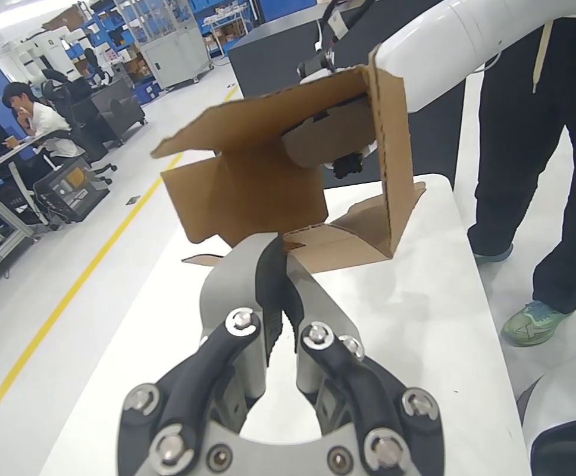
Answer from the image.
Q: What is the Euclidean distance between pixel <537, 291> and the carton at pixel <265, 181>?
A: 42.5 inches
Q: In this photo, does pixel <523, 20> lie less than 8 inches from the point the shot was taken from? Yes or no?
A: No
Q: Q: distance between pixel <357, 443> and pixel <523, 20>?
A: 17.3 inches
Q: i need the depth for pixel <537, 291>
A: 34.2 inches
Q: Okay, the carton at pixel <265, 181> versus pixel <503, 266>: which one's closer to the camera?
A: The carton at pixel <265, 181>
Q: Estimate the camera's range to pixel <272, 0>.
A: 213.4 inches
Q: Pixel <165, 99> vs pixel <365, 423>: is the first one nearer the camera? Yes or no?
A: No
